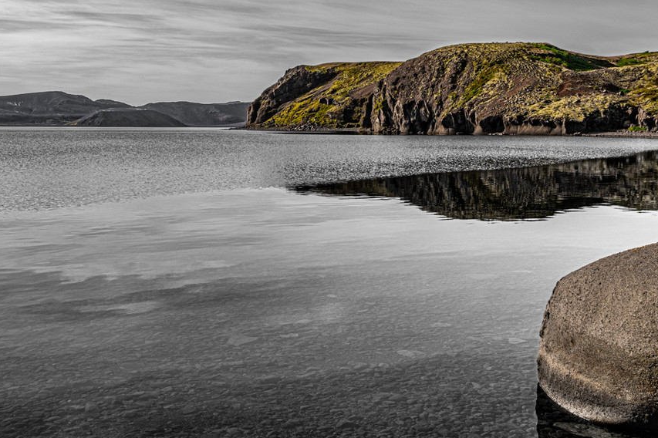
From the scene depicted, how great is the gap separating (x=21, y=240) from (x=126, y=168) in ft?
152

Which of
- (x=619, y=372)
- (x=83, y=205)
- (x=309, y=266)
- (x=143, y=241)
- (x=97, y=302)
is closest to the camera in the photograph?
(x=619, y=372)

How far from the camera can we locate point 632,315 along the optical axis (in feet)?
33.3

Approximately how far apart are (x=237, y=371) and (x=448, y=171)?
53.3 m

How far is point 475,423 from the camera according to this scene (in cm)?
1057

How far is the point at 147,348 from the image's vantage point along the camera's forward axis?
14.0m

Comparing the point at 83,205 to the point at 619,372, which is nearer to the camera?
the point at 619,372

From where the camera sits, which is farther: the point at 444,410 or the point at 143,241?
the point at 143,241

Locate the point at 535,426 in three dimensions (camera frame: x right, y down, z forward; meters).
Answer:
(3.07, 3.09, 10.44)

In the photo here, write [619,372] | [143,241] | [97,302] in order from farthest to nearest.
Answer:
[143,241]
[97,302]
[619,372]

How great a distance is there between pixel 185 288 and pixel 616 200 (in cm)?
2805

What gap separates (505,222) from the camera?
31.1 metres

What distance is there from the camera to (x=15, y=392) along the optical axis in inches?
468

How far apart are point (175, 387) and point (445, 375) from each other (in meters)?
4.67

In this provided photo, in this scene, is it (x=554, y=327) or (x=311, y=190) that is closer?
(x=554, y=327)

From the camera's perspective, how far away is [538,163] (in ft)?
240

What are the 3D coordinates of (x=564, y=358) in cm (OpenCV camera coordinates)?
(372, 220, 1112)

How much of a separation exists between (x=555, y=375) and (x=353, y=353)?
396cm

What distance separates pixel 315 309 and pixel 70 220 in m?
19.7

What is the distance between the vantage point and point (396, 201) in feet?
132

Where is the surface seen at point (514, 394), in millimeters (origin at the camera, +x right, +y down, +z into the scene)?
(3068, 2911, 11663)

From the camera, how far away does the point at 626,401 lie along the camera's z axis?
33.4 feet

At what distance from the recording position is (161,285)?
1938 cm
